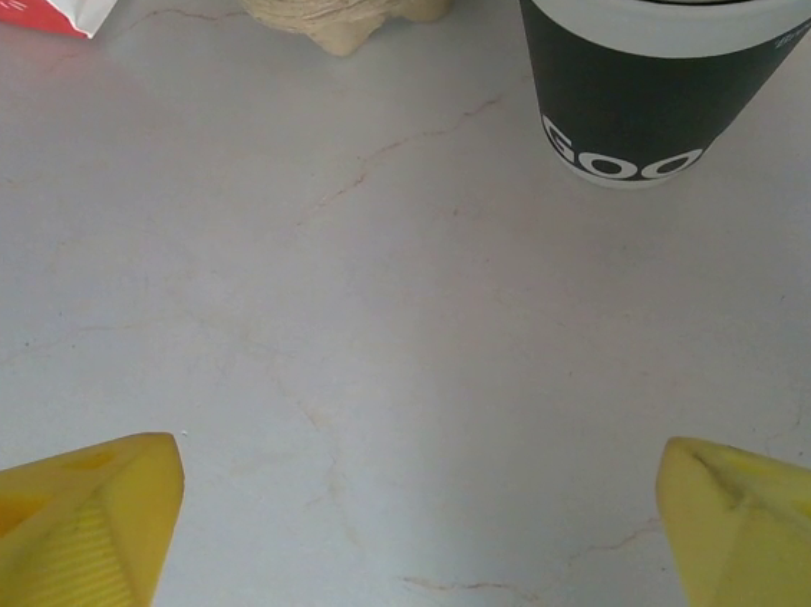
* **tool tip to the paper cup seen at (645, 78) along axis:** 3 inches
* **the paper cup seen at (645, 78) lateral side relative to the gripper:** right
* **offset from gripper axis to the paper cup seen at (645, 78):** 2 inches to the right, 2 inches up
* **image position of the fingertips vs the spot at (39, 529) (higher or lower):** higher
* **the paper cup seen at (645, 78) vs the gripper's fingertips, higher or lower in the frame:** higher
